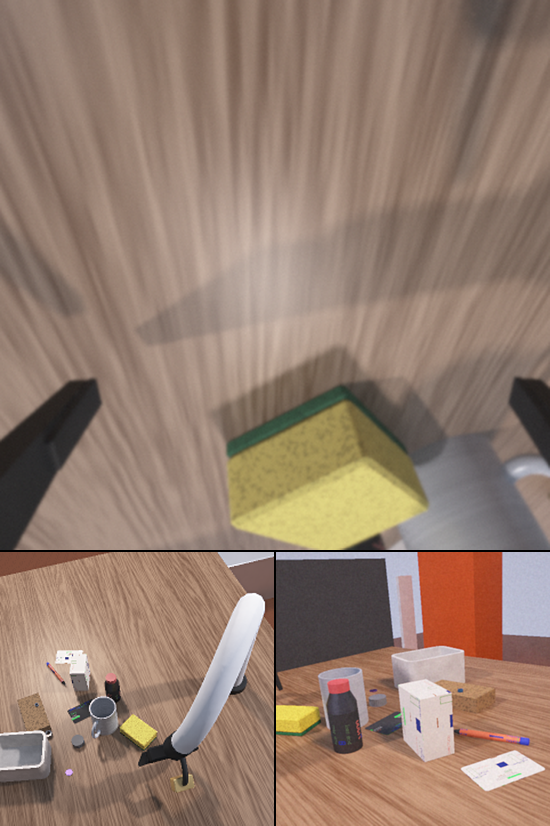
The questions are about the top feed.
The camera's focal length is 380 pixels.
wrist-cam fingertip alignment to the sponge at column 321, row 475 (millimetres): right 6, down 58
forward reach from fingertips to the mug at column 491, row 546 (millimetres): 39
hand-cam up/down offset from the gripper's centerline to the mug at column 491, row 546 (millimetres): down 134
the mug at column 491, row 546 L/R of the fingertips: right
